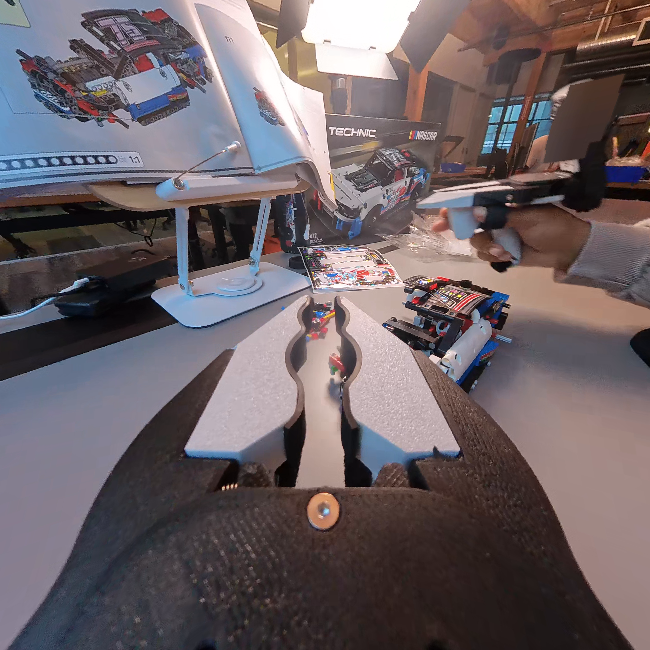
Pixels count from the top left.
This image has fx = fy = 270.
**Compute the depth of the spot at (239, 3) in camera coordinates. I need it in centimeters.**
38.2 centimeters

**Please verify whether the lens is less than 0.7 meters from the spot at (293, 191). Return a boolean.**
True

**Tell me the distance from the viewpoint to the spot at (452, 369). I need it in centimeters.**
22.6 centimeters

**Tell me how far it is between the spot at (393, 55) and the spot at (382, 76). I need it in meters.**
0.082 meters

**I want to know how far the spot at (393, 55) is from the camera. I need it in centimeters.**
58.6 centimeters

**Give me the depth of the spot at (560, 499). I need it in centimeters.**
17.6 centimeters

